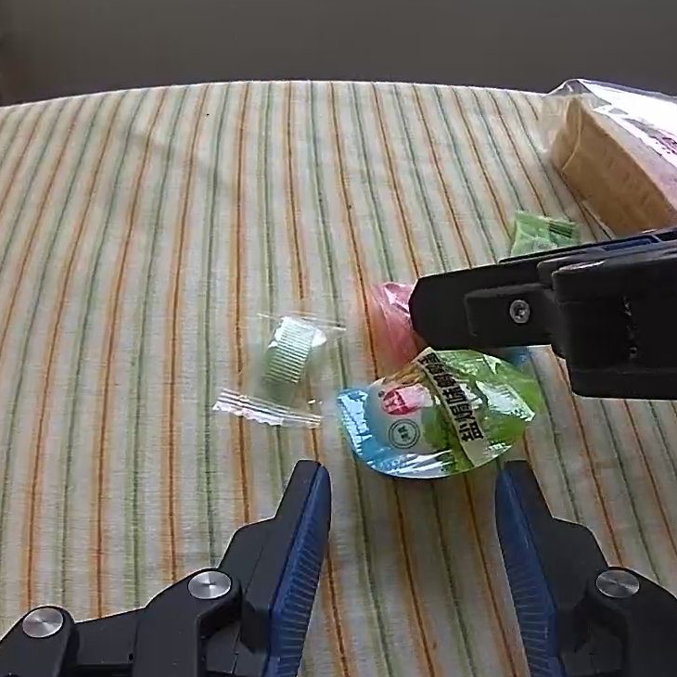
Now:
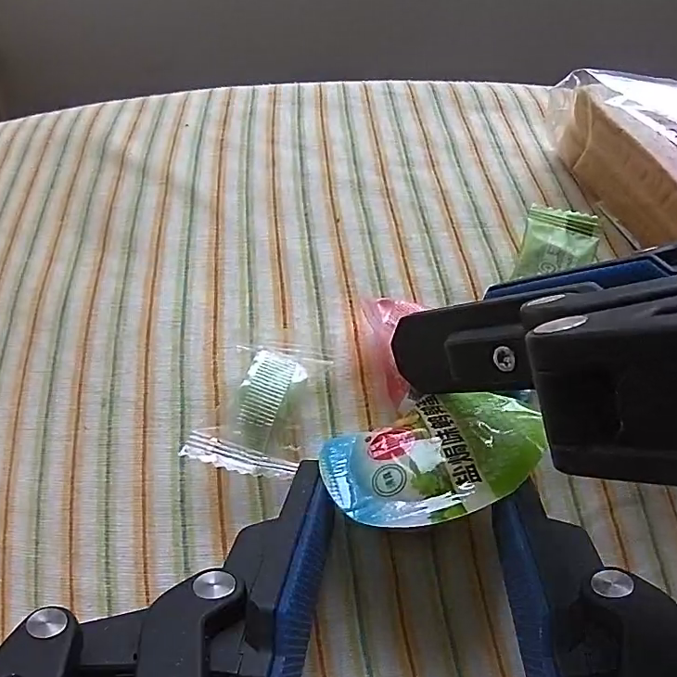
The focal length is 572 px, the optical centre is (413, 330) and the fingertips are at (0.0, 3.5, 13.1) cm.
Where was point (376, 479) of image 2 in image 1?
[391, 432]
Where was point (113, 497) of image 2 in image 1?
[142, 446]
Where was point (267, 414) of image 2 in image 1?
[291, 371]
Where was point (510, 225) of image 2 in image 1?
[505, 218]
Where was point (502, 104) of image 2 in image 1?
[499, 108]
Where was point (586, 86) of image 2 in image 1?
[578, 95]
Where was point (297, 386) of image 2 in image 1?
[316, 348]
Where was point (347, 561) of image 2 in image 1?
[357, 508]
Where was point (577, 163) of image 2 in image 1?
[566, 165]
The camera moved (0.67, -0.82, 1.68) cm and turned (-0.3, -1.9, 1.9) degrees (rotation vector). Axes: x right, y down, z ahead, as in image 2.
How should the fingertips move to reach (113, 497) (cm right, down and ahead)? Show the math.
Same point in image 1: (142, 446)
Lens distortion: too large to triangulate
Depth by eye ≈ 11.5 cm
Right of the camera ≈ -6.9 cm
Down from the camera ≈ 3.9 cm
Offset = (right, down, depth) − fingertips = (-6.9, 3.9, 11.5) − (0.0, 3.5, 13.1) = (-6.9, 0.4, -1.6) cm
Between the fingers? no
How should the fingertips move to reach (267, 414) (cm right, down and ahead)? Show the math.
Same point in image 1: (291, 371)
Lens distortion: small
With the camera's turn undone = (291, 371) rotated by (0.3, 1.9, -1.9) degrees = (312, 371)
Parallax in x = 312 − 267 = 45 px
Pixels from centre = 312 − 413 = -101 px
Depth = (focal length × move right − pixels from centre × move ahead) / parallax = (572 × 0.67 − (-101) × 1.68) / 45 = (383.24 − (-169.68)) / 45 = 552.92 / 45 = 12.3 cm
Right of the camera = (x − centre x) × depth / focal length = (267 − 413) × 12.3 / 572 = -3.1 cm
Down from the camera = (y − centre y) × depth / focal length = (414 − 330) × 12.3 / 572 = 1.8 cm
Offset = (right, down, depth) − fingertips = (-3.1, 1.8, 12.3) − (0.0, 3.5, 13.1) = (-3.1, -1.7, -0.8) cm
Between the fingers? maybe
